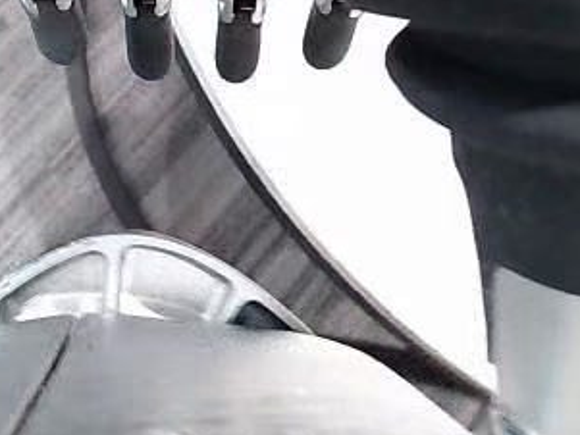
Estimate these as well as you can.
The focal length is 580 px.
Need depth of the spot at pixel (494, 280) from the camera.
10 cm
Along the viewing direction, how far away is the spot at pixel (419, 101)?
7 cm
Between the spot at pixel (6, 122) and the spot at pixel (110, 162), what's the distance?
10 cm
Compare the depth of the spot at pixel (6, 122) and the spot at pixel (550, 153). Which is farther?
the spot at pixel (6, 122)
Tell me if the spot at pixel (500, 274) is farther away than the spot at pixel (85, 145). (Y/N)
N
what depth is the spot at pixel (110, 162) at
54 cm
Give me the direct distance from the spot at pixel (85, 145) to the spot at pixel (494, 280).
50 cm
